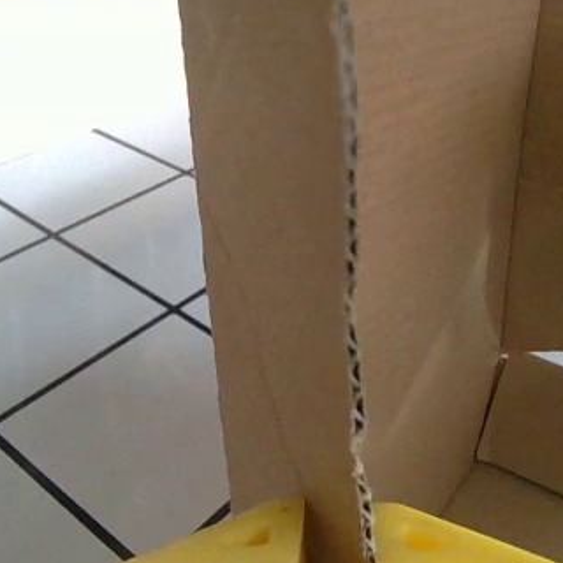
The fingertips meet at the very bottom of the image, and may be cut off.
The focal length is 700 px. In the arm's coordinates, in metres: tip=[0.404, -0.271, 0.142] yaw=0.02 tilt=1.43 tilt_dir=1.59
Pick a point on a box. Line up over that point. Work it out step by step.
Box: pixel (342, 95)
Where the gripper would land: (336, 538)
Error right in the image ≈ -0.002 m
Error up in the image ≈ 0.001 m
Image right, in the arm's axes = (cos(yaw), sin(yaw)) = (cos(0.02), sin(0.02)) = (1.000, 0.020)
Image up, in the arm's axes = (-sin(yaw), cos(yaw)) = (-0.020, 1.000)
Move = error right * image right + error up * image up = -0.002 * (1.000, 0.020) + 0.001 * (-0.020, 1.000) = (-0.002, 0.001) m
Goal = tip + move = (0.404, -0.271) + (-0.002, 0.001) = (0.402, -0.270) m
Length of the move = sqrt((-0.002)^2 + 0.001^2) = 0.002 m
Lined up to begin with (within 0.02 m)? 0.002 < 0.02, so yes
